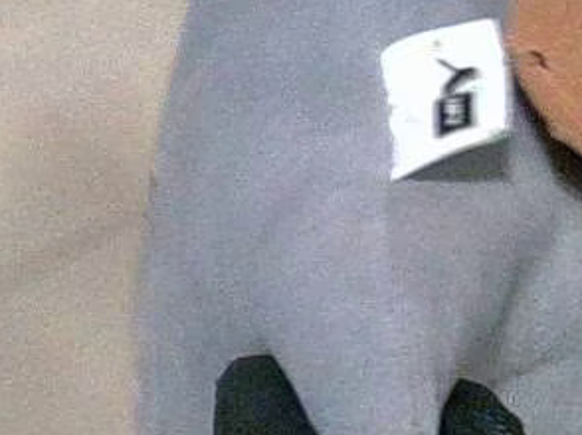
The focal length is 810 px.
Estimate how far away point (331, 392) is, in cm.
7.3
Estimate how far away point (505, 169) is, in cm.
10.5
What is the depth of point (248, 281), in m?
0.096
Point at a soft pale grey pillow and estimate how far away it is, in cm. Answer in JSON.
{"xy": [501, 269], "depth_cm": 9.8}
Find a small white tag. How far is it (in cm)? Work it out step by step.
Pixel: (448, 72)
Edge pixels: (388, 104), (507, 94)
Apparent span = sqrt((507 - 388)**2 + (104 - 94)**2) = 119 px
Actual span ~ 1.6 cm
Depth = focal length * actual span / apparent span = 810 * 1.6 / 119 = 10.9 cm
